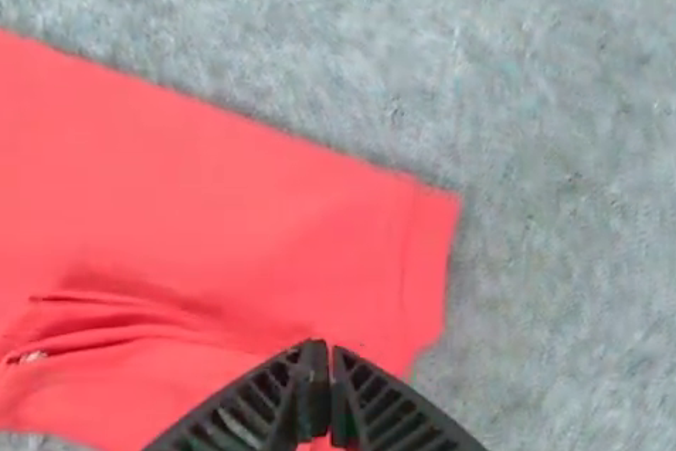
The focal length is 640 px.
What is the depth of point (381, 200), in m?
0.261
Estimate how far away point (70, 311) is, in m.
0.228
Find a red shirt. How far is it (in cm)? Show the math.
Location: (122, 241)
Endpoints: (72, 439), (195, 101)
Span in the image = sqrt((195 - 72)^2 + (439 - 101)^2) = 360 px
True span ≈ 13.3 cm
Distance = focal length * true span / span in the image = 640 * 13.3 / 360 = 23.6 cm
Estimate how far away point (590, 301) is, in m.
0.287
